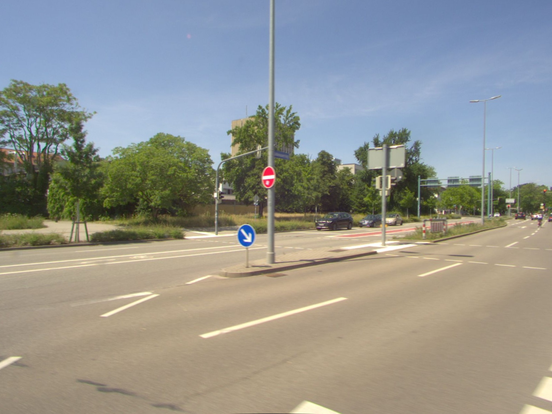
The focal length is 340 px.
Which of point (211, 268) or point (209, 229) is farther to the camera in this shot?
point (209, 229)

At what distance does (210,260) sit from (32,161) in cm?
4395

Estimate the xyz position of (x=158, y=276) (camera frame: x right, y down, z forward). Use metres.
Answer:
(-2.94, 1.68, 8.38)

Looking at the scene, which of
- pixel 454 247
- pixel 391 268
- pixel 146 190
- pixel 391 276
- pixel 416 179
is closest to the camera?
pixel 391 276

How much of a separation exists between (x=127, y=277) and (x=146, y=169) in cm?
2170

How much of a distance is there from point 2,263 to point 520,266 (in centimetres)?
1629

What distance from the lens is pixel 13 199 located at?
4197 centimetres

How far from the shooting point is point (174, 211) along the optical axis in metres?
40.3

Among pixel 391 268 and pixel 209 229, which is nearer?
pixel 391 268

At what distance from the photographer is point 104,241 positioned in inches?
747

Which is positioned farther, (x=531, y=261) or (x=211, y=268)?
(x=531, y=261)

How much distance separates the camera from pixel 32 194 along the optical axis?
1674 inches

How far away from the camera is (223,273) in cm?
850

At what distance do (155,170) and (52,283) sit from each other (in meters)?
19.7

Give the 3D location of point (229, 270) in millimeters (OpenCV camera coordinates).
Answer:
(-1171, 1553, 8535)

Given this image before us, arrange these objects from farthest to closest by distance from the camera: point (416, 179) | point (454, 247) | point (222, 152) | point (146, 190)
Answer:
point (416, 179)
point (222, 152)
point (146, 190)
point (454, 247)

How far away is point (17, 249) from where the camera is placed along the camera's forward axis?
15.8 m

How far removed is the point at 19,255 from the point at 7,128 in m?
38.3

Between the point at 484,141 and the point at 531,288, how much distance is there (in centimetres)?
3166

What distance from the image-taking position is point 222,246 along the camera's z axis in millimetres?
17024

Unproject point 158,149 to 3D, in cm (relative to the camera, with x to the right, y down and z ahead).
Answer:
(-1021, -480, 2926)

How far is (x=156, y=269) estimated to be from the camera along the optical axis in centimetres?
969

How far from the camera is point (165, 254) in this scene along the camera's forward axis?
1365cm
